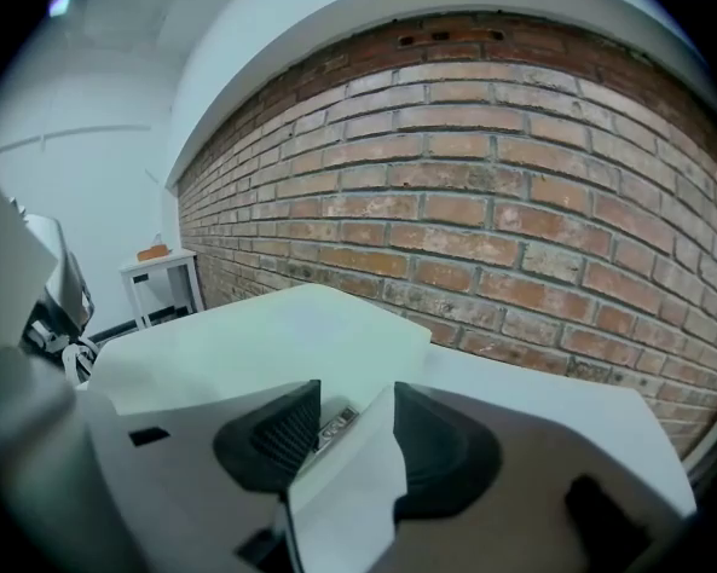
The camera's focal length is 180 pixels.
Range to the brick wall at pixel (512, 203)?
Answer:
0.236m
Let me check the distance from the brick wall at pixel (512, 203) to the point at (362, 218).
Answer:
0.286m
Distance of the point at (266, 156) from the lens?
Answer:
0.501m
